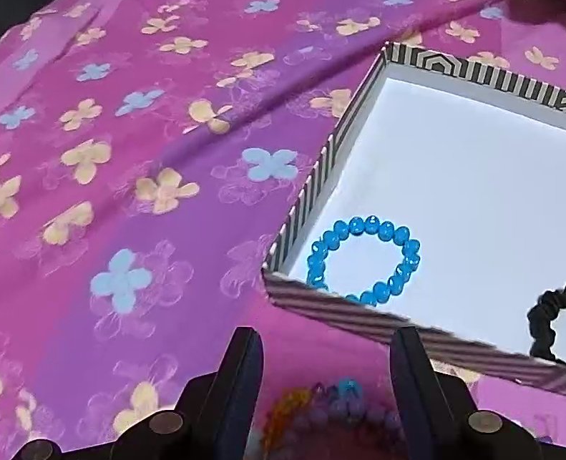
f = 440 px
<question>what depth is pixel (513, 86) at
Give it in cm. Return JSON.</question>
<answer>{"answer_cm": 29.9}</answer>
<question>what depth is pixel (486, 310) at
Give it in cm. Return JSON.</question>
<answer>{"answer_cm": 22.2}</answer>
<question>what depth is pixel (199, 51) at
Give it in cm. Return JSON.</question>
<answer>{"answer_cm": 40.2}</answer>
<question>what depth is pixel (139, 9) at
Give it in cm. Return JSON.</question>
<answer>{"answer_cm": 47.2}</answer>
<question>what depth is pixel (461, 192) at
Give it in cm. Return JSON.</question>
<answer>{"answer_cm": 27.1}</answer>
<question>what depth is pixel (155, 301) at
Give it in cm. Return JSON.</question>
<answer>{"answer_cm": 24.4}</answer>
